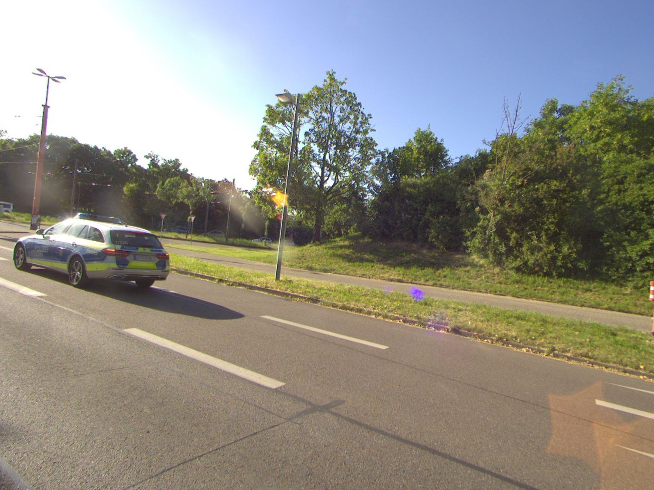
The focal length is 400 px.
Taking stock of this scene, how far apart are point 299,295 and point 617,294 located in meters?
11.9

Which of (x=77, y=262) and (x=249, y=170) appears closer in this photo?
(x=77, y=262)

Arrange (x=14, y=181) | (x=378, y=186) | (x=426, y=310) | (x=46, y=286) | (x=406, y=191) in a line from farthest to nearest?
(x=14, y=181) > (x=406, y=191) > (x=378, y=186) > (x=426, y=310) > (x=46, y=286)

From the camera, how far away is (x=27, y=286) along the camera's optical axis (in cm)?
871

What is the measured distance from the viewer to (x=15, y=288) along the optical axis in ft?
27.2

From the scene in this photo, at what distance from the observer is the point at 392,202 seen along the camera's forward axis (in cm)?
2481

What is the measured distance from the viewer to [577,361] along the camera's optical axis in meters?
7.64

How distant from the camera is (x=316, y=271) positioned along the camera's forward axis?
2045 centimetres

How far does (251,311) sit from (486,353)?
5.01 meters

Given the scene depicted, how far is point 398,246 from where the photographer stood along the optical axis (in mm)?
22798

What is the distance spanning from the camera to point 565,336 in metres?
8.62

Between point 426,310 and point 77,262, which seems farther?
point 426,310

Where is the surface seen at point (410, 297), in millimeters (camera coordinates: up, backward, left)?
(-1555, -12272, -2570)

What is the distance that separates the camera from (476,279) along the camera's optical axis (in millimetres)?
17269

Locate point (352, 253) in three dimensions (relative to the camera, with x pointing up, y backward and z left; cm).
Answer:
(-51, -2341, -149)

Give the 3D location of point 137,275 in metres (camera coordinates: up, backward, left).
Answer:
(-0.61, -8.59, 4.01)

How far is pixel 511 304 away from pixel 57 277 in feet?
43.0

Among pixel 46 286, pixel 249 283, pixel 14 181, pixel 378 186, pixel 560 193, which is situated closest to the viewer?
pixel 46 286

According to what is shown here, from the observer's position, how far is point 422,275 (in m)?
18.2

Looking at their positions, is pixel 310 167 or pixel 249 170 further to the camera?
pixel 249 170

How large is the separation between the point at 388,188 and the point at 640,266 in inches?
498

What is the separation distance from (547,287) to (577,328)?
7197 millimetres

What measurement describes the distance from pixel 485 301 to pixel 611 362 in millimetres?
5588
